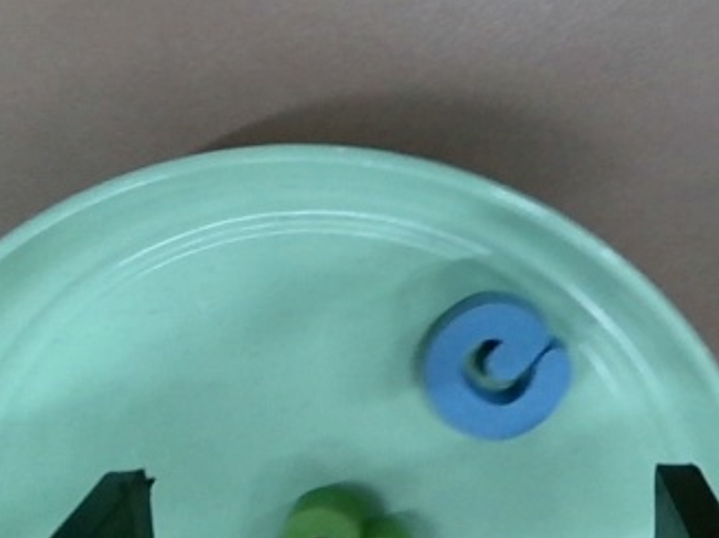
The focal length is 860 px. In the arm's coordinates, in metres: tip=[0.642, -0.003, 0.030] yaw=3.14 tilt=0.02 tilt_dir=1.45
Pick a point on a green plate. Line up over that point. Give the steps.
Green plate: at (206, 323)
Spot straight below the gripper: (410, 415)
Gap right in the picture ~ -0.044 m
Gap up in the picture ~ 0.023 m
Picture right, in the arm's axes = (cos(yaw), sin(yaw)) = (cos(3.14), sin(3.14)) = (-1.000, 0.002)
Picture up, in the arm's axes = (-sin(yaw), cos(yaw)) = (-0.002, -1.000)
Move = gap right * picture right + gap up * picture up = -0.044 * (-1.000, 0.002) + 0.023 * (-0.002, -1.000) = (0.044, -0.023) m
Target = tip + move = (0.642, -0.003) + (0.044, -0.023) = (0.686, -0.026) m
Distance to move = sqrt(0.044**2 + (-0.023)**2) = 0.050 m
Lined up to begin with (within 0.02 m)? 0.050 >= 0.02, so no
